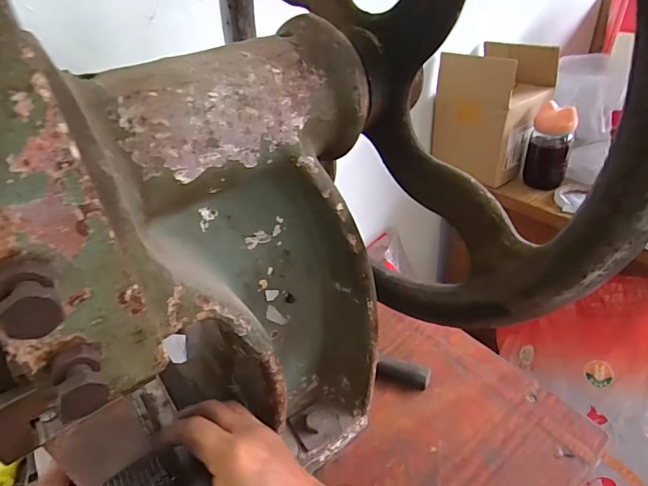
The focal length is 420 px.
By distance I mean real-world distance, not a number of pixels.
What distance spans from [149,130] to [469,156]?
0.690m

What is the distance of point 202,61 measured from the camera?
0.229 m

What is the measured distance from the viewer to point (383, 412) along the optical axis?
433 mm

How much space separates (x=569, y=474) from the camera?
37.6cm

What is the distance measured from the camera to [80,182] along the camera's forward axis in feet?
0.491

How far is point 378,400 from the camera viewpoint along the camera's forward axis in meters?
0.443

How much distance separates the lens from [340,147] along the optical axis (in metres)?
0.291

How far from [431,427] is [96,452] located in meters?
0.309

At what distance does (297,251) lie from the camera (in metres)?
0.343

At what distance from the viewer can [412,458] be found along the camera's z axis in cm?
39.6

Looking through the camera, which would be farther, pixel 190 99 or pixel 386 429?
pixel 386 429

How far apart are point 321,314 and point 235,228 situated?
146 mm

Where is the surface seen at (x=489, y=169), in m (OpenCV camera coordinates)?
(0.303, -0.134, 0.769)

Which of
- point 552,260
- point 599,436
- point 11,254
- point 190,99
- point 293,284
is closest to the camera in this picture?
point 11,254

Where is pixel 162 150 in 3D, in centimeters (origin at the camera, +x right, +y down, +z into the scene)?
(-8.1, -4.6, 20.9)

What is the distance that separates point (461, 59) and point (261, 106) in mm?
626

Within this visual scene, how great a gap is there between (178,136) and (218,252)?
0.101 m

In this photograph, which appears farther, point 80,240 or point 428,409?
point 428,409

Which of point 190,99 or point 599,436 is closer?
point 190,99

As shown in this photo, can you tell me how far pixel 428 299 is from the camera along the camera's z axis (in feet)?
1.165

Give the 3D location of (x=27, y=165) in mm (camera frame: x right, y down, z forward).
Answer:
(-98, -25, 138)

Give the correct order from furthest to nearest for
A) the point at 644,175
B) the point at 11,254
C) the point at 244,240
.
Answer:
the point at 244,240 > the point at 644,175 > the point at 11,254

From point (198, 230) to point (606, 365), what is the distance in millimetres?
745
